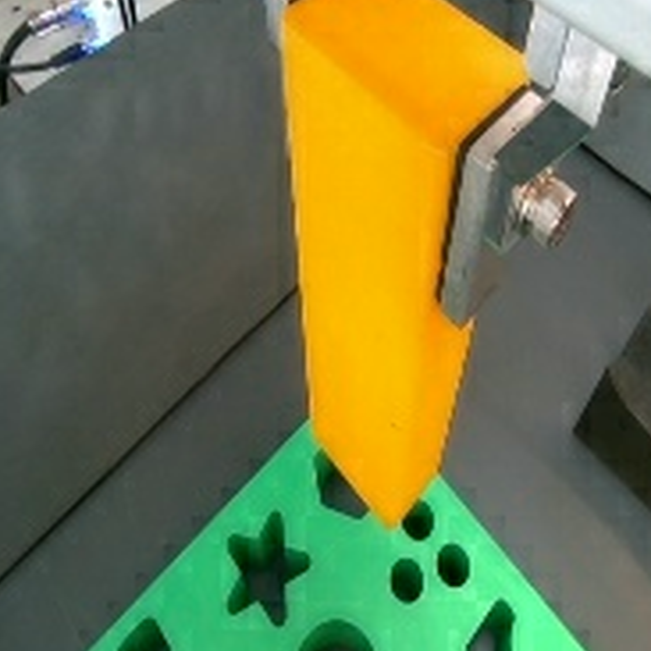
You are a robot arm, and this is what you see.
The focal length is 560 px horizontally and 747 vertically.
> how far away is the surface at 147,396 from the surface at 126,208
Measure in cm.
Around 11.3 cm, point to point.
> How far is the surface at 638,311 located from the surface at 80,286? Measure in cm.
My estimate is 48.1 cm.
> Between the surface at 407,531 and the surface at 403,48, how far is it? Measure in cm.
They're about 32.4 cm apart.
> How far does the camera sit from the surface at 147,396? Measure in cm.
Close to 45.4 cm.
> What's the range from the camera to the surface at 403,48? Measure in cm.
12.5 cm.
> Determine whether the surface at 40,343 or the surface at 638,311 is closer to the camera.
Looks like the surface at 40,343.
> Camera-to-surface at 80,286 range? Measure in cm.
About 42.3 cm from the camera.
